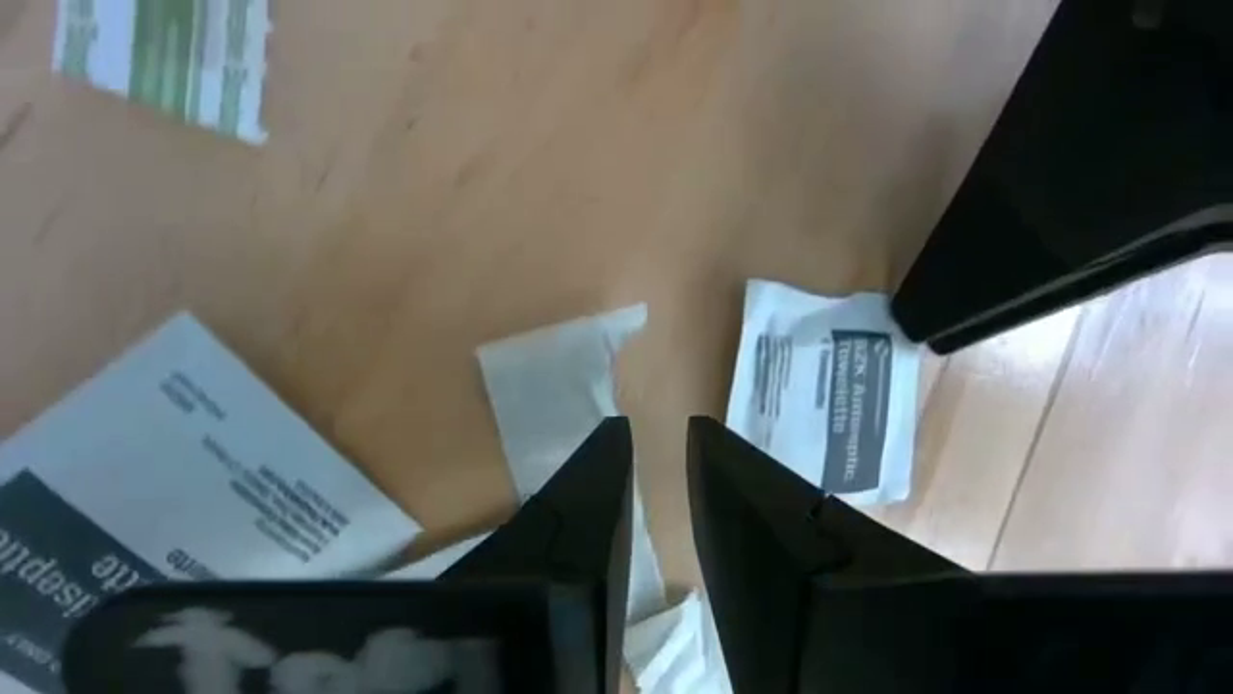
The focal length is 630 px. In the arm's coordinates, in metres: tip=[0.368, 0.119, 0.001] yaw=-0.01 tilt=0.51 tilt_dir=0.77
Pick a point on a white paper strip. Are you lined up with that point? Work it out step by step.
White paper strip: at (559, 376)
Where the gripper would land: (645, 440)
Offset right in the picture ≈ -0.018 m
Offset up in the picture ≈ 0.013 m
Picture right, in the arm's axes = (cos(yaw), sin(yaw)) = (cos(-0.01), sin(-0.01)) = (1.000, -0.010)
Picture up, in the arm's axes = (-sin(yaw), cos(yaw)) = (0.010, 1.000)
Move = offset right * picture right + offset up * picture up = -0.018 * (1.000, -0.010) + 0.013 * (0.010, 1.000) = (-0.018, 0.013) m
New position = tip + move = (0.368, 0.119) + (-0.018, 0.013) = (0.350, 0.132) m
Length of the move = sqrt((-0.018)^2 + 0.013^2) = 0.022 m
Lined up (within 0.02 m)? 0.022 >= 0.02, so no
